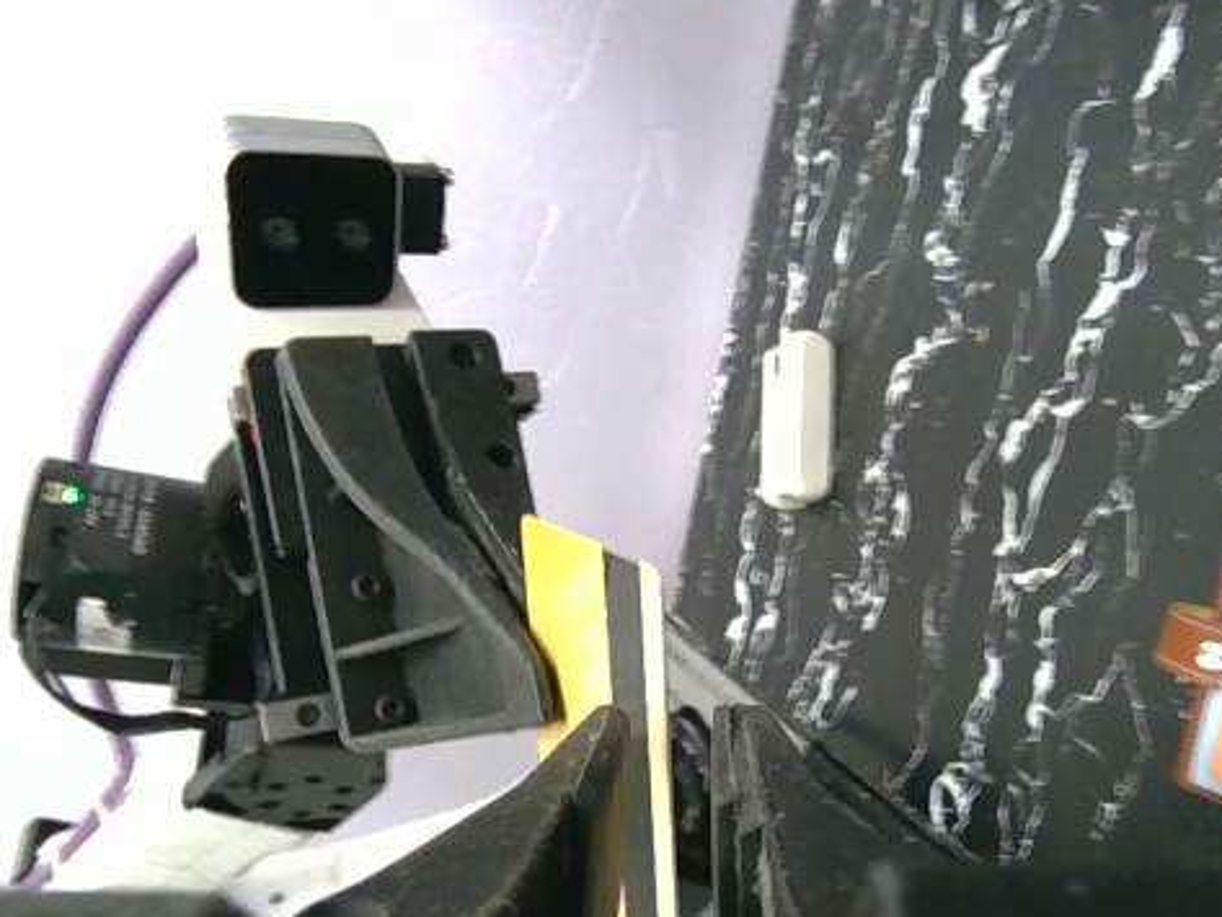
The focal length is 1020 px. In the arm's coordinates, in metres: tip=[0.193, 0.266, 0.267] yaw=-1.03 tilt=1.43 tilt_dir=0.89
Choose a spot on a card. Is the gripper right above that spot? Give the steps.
Card: pixel (590, 626)
Going straight down, the gripper lands: right of the picture
Offset right in the picture ~ -0.022 m
Offset up in the picture ~ 0.019 m
Picture right, in the arm's axes = (cos(yaw), sin(yaw)) = (cos(-1.03), sin(-1.03)) = (0.515, -0.857)
Picture up, in the arm's axes = (-sin(yaw), cos(yaw)) = (0.857, 0.515)
Move = offset right * picture right + offset up * picture up = -0.022 * (0.515, -0.857) + 0.019 * (0.857, 0.515) = (0.005, 0.029) m
New position = tip + move = (0.193, 0.266) + (0.005, 0.029) = (0.198, 0.295) m
Distance to move = sqrt(0.005**2 + 0.029**2) = 0.029 m
Lined up (within 0.02 m)? 0.029 >= 0.02, so no
